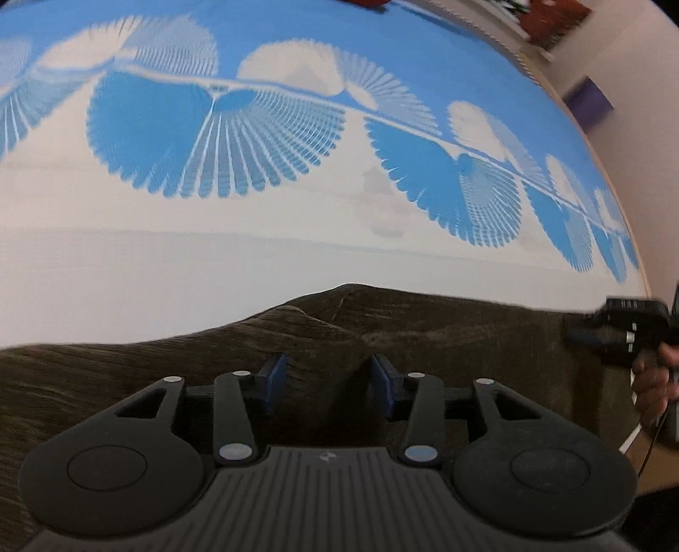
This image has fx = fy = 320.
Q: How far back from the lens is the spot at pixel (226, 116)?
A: 255 mm
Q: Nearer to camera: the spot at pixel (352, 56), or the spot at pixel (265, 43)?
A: The spot at pixel (265, 43)
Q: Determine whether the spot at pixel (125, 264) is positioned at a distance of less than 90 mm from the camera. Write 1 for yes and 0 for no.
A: 0
